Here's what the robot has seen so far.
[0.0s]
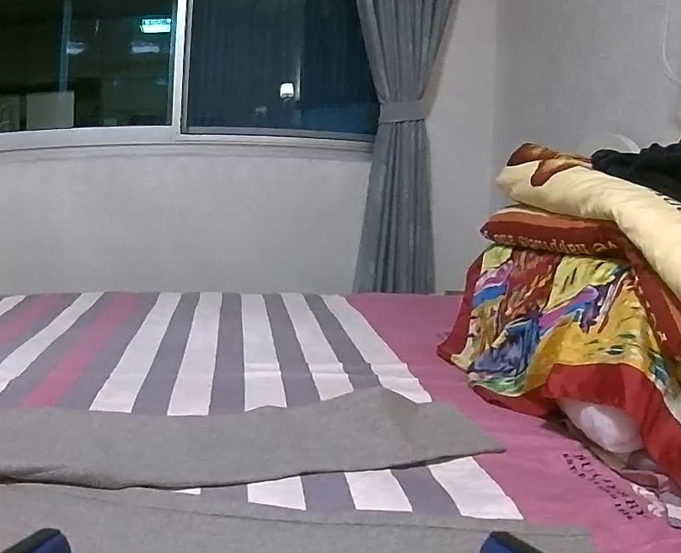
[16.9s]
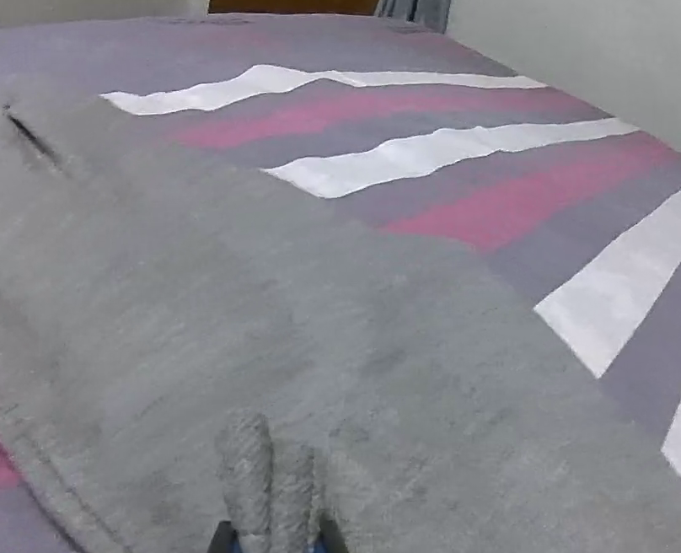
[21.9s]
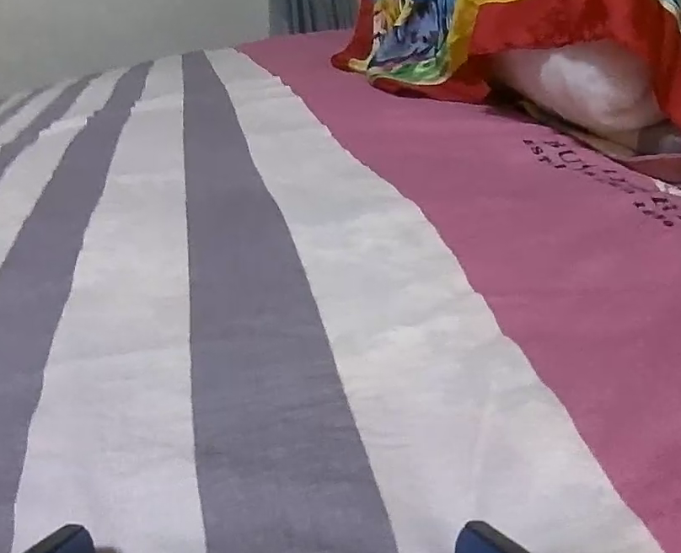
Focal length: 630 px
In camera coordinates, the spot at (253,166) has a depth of 0.4 meters.
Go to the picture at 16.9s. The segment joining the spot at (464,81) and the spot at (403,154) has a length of 0.5 meters.
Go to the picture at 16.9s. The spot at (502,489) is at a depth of 0.2 meters.
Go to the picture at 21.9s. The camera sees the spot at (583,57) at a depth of 0.4 meters.
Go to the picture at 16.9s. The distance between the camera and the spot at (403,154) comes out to 0.5 meters.
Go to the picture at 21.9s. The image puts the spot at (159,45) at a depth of 1.8 meters.
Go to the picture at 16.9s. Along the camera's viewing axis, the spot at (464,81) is 0.9 meters out.
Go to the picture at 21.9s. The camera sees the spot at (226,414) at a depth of 0.2 meters.
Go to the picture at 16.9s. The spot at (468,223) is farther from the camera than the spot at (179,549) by 0.3 meters.
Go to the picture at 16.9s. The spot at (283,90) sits 0.6 meters from the camera.
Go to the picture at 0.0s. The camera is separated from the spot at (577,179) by 0.9 meters.
